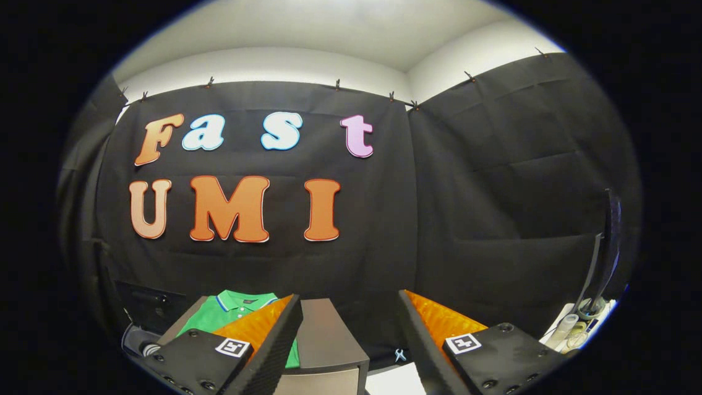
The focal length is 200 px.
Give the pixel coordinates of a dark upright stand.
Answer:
(604, 256)

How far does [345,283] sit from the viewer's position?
3.466 ft

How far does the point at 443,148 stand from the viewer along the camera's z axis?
130.2 cm

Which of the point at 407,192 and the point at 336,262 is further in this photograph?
the point at 407,192

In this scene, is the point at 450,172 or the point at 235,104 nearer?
the point at 235,104

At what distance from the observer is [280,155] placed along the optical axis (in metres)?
1.04

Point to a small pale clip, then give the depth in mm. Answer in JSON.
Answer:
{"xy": [401, 355], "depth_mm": 976}

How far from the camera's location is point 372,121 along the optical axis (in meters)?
1.32

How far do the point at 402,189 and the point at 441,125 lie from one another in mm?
649

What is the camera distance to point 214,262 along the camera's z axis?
78.4cm

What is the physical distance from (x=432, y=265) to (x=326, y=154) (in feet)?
3.45

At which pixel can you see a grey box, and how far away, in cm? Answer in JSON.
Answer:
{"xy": [326, 349], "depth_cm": 30.1}

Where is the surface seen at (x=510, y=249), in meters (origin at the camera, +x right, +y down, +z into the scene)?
(0.867, 0.294, 0.813)

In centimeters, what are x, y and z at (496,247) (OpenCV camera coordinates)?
(81.5, 30.0, 88.9)

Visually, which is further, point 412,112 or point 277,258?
point 412,112

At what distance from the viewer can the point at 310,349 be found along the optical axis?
0.30 m

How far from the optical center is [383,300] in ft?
3.70

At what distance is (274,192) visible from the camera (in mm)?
988

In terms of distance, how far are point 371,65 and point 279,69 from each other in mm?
1210

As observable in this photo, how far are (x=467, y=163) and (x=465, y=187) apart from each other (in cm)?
18.1

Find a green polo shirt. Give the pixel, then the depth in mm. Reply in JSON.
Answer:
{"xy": [227, 312], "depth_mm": 379}
